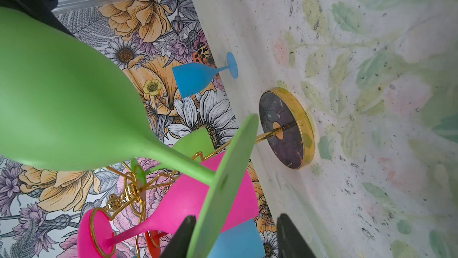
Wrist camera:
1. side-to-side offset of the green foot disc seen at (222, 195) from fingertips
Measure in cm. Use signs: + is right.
-0.6
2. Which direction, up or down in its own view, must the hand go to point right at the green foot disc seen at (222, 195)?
up
